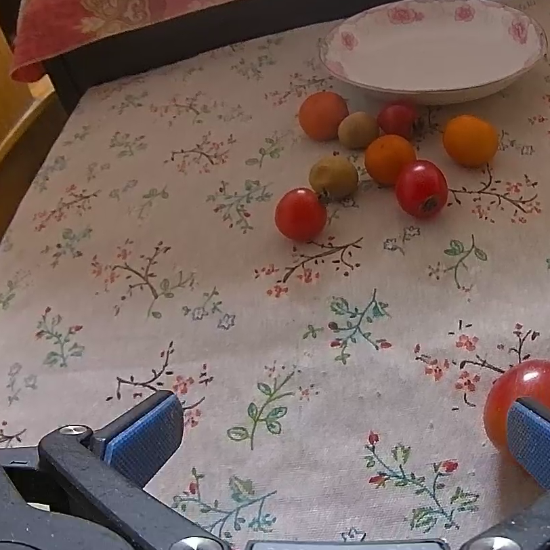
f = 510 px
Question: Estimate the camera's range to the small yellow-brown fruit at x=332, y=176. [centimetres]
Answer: ~29.5 cm

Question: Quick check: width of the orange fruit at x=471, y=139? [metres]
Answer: ~0.035 m

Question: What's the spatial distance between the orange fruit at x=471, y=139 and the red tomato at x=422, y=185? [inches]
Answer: ~2.1 in

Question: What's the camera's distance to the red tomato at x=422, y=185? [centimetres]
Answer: ~27.3 cm

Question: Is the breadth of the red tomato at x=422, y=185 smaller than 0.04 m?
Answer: Yes

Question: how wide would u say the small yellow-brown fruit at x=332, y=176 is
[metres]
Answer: ~0.029 m

